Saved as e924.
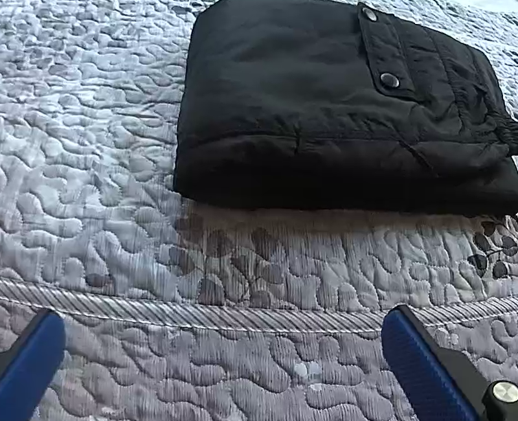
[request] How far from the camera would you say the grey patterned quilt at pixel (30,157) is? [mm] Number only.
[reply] 277
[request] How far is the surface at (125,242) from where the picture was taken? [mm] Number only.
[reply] 254
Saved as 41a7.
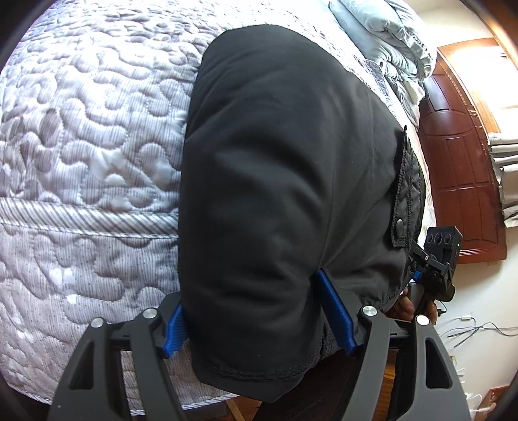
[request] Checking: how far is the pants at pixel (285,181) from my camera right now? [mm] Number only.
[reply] 88
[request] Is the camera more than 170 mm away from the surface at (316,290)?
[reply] No
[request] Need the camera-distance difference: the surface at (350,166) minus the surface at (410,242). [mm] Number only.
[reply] -49
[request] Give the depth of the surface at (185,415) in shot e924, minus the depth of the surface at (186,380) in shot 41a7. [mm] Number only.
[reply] 114
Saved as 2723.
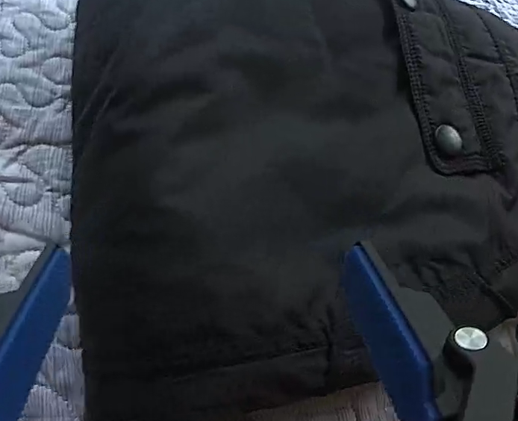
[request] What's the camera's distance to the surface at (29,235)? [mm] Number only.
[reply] 186
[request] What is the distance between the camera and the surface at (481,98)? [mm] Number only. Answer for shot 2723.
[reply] 219
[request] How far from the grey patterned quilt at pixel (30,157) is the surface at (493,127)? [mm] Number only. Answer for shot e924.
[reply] 389
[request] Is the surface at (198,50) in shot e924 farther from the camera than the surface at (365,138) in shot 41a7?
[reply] Yes
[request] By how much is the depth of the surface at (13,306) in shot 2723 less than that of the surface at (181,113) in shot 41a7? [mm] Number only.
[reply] 29
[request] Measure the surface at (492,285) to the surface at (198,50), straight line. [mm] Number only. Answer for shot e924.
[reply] 321
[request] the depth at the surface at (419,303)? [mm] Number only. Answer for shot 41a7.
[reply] 218
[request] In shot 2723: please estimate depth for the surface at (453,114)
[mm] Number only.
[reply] 208
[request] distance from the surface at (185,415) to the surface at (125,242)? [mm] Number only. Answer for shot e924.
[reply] 119
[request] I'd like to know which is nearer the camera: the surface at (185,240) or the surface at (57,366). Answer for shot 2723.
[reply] surface at (185,240)
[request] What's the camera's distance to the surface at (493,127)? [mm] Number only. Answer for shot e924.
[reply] 298
